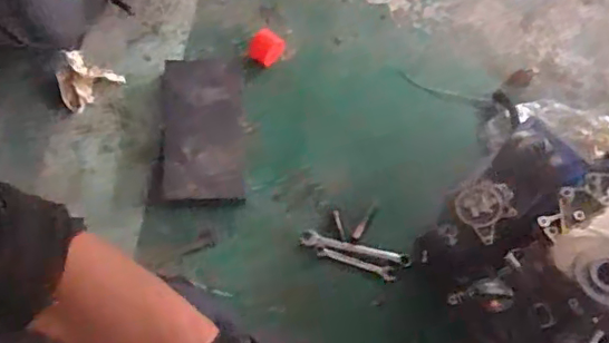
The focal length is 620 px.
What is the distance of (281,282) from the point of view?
1.084m

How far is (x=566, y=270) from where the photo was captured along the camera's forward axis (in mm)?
971

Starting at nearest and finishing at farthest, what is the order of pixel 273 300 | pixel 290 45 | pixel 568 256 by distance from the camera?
pixel 568 256 < pixel 273 300 < pixel 290 45

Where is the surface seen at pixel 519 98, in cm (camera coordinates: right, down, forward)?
(45.8, -15.6, 132.2)

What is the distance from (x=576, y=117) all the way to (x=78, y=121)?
0.991 metres

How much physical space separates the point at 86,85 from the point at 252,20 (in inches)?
14.93

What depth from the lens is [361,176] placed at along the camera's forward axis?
1.217 m

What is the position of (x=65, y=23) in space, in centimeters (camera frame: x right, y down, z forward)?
(-47.8, -29.6, 124.1)

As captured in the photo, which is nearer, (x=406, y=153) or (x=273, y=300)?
(x=273, y=300)

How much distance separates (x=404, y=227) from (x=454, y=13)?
0.546 m

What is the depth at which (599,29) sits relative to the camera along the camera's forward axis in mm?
1439

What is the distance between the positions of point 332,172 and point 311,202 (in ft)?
0.265

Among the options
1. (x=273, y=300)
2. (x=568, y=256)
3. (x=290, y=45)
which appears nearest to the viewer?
(x=568, y=256)

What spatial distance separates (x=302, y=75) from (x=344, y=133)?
0.160 metres

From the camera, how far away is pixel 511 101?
1.320 m

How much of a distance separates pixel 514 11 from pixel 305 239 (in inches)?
29.67

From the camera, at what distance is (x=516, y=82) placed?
4.392 feet

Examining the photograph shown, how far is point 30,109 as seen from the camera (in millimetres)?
1238

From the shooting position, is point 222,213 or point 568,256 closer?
point 568,256

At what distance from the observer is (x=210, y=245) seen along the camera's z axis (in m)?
1.109

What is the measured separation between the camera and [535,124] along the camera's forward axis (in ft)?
3.750

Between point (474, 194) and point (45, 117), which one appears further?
point (45, 117)

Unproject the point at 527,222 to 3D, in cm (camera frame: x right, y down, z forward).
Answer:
(36.2, 8.2, 100.9)
